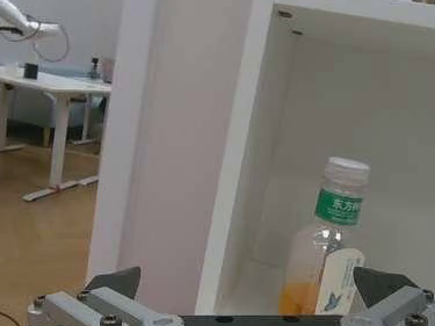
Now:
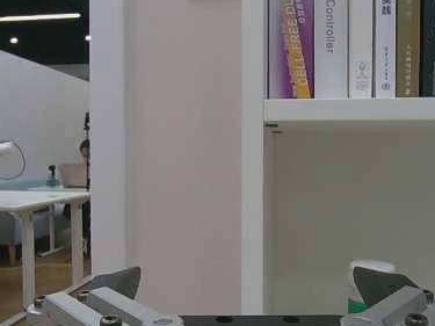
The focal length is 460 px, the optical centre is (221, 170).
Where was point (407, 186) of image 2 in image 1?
[415, 112]
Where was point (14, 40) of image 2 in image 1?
out of view
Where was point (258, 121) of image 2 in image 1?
[268, 2]
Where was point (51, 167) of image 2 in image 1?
[94, 60]
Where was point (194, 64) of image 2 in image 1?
out of view
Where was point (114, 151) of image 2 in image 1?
[141, 28]
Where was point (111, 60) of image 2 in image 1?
out of view
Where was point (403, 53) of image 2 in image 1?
out of view
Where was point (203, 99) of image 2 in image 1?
out of view
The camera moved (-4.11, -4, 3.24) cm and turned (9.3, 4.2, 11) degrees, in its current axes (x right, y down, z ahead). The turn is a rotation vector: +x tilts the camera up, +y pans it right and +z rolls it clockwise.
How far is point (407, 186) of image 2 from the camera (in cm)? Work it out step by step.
Same point in image 1: (415, 112)
Lens distortion: small
Corrected for the turn = (415, 112) rotated by (-9.3, -4.2, -11) degrees = (367, 156)
Disparity in x = 367 − 407 = -40 px
Pixels from centre = 367 − 221 = 146 px
Depth = (focal length × move right − pixels from centre × move ahead) ÷ disparity = (460 × (-4.11) − 146 × 3.24) ÷ (-40) = (-1890.6 − 473.04) ÷ (-40) = -2363.64 ÷ (-40) = 59.1 cm
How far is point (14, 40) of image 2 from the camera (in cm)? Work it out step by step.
Same point in image 1: out of view, so can't triangulate
Estimated depth ≈ 636.3 cm
